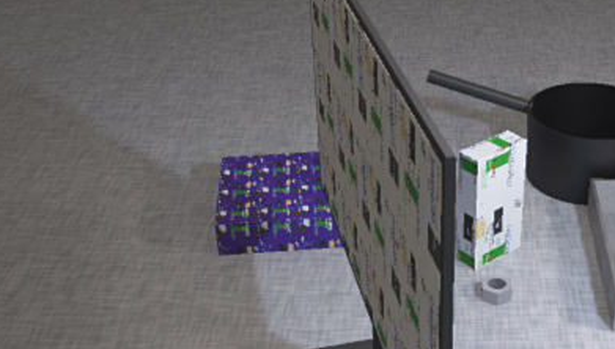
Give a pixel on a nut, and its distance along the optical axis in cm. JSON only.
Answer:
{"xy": [496, 290], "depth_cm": 128.4}

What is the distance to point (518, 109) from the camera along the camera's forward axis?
154.6cm

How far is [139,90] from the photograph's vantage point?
1.923 metres

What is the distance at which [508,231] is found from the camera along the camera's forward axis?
1.369 metres

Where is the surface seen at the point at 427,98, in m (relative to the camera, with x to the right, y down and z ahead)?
(0.220, -0.141, 1.831)

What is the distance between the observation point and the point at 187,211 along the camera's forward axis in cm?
153.9

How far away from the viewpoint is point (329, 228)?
1411 millimetres

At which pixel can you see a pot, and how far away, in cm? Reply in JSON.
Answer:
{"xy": [582, 117], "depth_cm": 161.8}

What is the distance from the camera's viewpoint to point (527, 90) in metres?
1.838

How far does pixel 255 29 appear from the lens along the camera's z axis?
2.163 metres

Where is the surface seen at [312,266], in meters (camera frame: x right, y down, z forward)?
(0.007, 0.128, 1.393)

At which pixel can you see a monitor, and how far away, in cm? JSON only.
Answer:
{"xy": [387, 253], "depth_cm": 91.4}

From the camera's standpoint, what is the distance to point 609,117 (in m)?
1.601

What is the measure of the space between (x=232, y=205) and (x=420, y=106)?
0.741 meters
